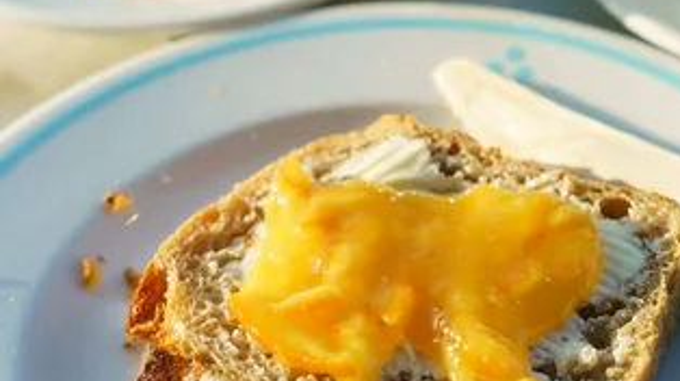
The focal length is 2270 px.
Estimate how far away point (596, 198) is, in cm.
50.2
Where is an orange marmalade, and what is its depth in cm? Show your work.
Location: (416, 284)
Edge pixels: (247, 276), (590, 293)
Size in the image = √((590 − 247)² + (293 − 276)²) = 343 px
True size ≈ 6.9 cm
Depth = focal length × true size / size in the image = 2270 × 6.9 / 343 = 45.7 cm
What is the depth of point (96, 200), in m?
0.512
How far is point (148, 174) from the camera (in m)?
0.523
